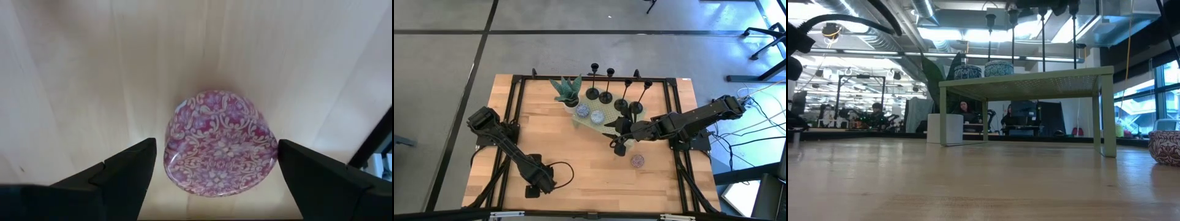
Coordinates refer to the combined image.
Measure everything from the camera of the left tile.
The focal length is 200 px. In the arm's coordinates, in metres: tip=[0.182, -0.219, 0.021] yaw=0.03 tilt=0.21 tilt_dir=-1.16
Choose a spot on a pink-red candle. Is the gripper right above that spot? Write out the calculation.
Pink-red candle: pixel (220, 144)
Going straight down, the gripper lands at: (215, 147)
Offset right in the image ≈ -0.001 m
Offset up in the image ≈ 0.013 m
Image right, in the arm's axes = (cos(yaw), sin(yaw)) = (cos(0.03), sin(0.03)) = (1.000, 0.030)
Image up, in the arm's axes = (-sin(yaw), cos(yaw)) = (-0.030, 1.000)
Move = offset right × image right + offset up × image up = -0.001 × (1.000, 0.030) + 0.013 × (-0.030, 1.000) = (-0.001, 0.013) m
New position = tip + move = (0.182, -0.219) + (-0.001, 0.013) = (0.181, -0.206) m
Length of the move = √((-0.001)² + 0.013²) = 0.013 m
Lined up (within 0.02 m)? 0.013 < 0.02, so yes
